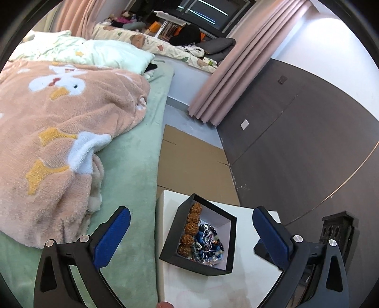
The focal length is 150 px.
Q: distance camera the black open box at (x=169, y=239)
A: 20.7cm
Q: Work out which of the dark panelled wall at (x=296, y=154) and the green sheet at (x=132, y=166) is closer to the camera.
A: The green sheet
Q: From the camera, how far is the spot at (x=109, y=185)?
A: 23.2cm
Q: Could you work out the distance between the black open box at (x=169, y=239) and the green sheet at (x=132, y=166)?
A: 16.7cm
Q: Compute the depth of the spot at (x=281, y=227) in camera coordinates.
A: 7.3cm
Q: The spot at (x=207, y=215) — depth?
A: 27.4cm
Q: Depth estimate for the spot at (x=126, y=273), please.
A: 15.3cm
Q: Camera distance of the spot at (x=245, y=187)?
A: 111.1cm
